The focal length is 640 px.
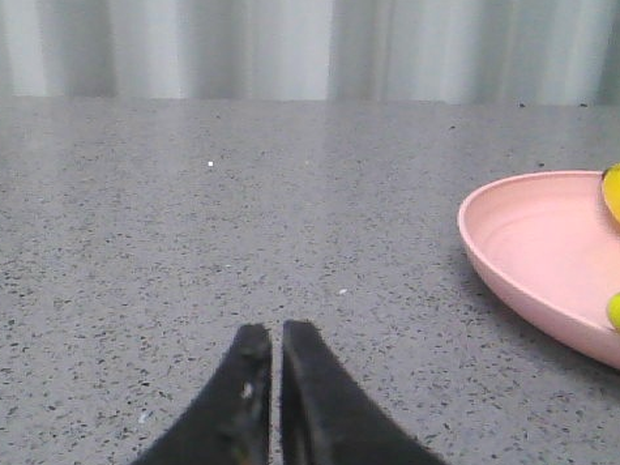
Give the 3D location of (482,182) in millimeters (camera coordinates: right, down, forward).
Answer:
(123, -36, 470)

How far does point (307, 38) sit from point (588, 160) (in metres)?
0.309

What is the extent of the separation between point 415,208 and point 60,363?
0.244 metres

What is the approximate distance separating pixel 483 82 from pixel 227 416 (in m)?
0.677

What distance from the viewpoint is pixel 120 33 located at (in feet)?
2.195

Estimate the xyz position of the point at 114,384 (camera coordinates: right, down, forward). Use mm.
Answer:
(-75, 58, 246)

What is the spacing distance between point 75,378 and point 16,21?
534 millimetres

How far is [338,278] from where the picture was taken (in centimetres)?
33.0

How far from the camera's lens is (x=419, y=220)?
15.81 inches

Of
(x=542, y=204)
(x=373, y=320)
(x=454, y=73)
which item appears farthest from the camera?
(x=454, y=73)

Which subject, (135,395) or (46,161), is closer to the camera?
(135,395)

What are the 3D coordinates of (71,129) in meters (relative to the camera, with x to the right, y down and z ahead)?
(-0.210, -0.090, 0.554)

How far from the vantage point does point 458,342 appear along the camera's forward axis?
28.4 centimetres

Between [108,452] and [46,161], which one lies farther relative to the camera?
[46,161]

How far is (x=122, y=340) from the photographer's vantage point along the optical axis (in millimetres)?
271

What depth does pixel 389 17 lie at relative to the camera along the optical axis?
2.207 feet

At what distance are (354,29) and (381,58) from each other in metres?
0.043

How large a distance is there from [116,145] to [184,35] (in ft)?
0.682

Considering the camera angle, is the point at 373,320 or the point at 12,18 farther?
the point at 12,18

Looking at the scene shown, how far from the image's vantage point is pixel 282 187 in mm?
447

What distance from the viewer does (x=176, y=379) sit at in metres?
0.250

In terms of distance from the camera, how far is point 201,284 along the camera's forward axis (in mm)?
318

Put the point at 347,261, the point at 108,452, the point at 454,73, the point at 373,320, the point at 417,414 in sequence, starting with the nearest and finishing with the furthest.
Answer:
the point at 108,452, the point at 417,414, the point at 373,320, the point at 347,261, the point at 454,73
